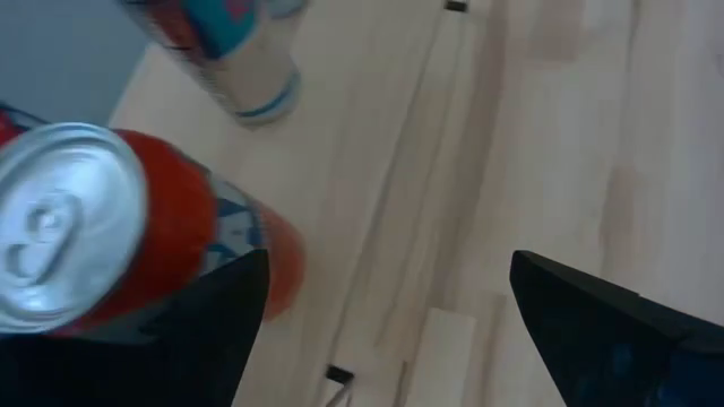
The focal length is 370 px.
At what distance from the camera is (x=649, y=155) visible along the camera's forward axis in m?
0.332

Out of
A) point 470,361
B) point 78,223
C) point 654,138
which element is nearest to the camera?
point 78,223

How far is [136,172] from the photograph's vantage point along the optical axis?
0.088 meters

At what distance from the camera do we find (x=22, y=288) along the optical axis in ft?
0.281

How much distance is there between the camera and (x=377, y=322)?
329 mm

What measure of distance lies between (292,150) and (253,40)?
6.7 cm

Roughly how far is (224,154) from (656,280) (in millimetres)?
356

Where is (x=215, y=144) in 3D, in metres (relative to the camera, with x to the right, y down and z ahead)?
(-0.094, -0.040, 0.229)

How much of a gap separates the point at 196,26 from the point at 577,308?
16.6 centimetres

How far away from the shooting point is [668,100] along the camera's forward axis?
342mm

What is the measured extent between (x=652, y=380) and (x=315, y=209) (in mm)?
168

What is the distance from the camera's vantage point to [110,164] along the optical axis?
9.0cm

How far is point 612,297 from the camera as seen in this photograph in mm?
75

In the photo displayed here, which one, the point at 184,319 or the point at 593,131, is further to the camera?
the point at 593,131

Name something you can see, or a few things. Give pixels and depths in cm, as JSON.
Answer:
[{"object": "red can", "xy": [102, 226], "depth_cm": 8.6}]

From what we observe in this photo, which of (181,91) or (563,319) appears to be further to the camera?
(181,91)

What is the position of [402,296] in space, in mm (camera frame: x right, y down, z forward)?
(34, 81, 332)

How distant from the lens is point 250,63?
0.179 m
